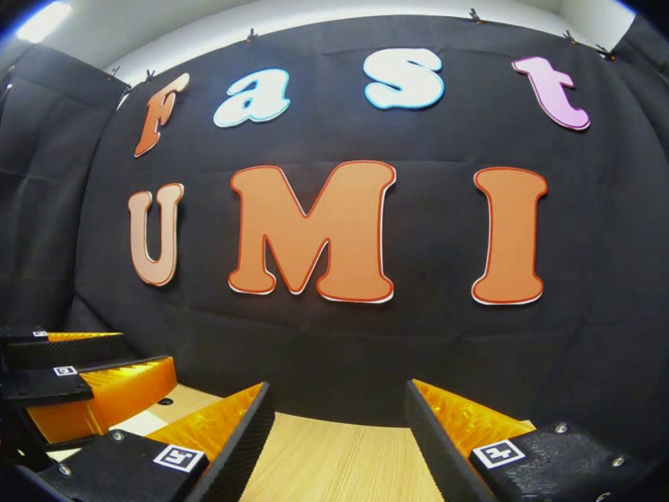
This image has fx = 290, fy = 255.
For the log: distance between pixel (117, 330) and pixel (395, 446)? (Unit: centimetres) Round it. Pixel (117, 330) and pixel (395, 446) are 95 cm apart.
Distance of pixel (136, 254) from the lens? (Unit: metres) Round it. Pixel (136, 254) appears at a camera distance of 0.73 m.
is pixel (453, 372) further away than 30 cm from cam yes
